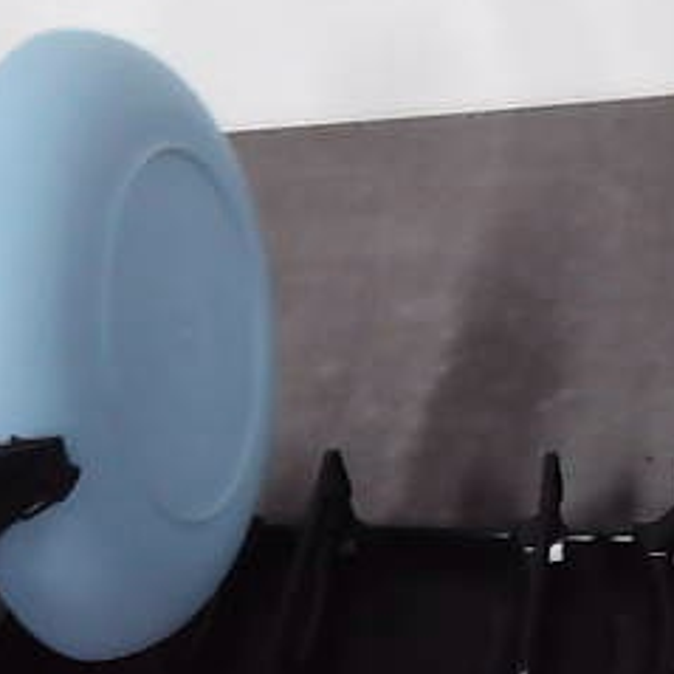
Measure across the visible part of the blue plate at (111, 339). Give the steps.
Real size ~ 19.6 cm
Edge pixels: (101, 35), (101, 658)
Size in the image = 658 - 35 = 623 px
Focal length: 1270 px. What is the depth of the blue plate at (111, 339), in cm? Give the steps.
Distance from the camera = focal length * real size / size in the image = 1270 * 19.6 / 623 = 40.0 cm
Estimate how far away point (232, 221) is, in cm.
47.0
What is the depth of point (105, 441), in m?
0.38
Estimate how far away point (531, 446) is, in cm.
61.9
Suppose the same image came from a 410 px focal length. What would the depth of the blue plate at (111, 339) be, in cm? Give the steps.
Distance from the camera = focal length * real size / size in the image = 410 * 19.6 / 623 = 12.9 cm
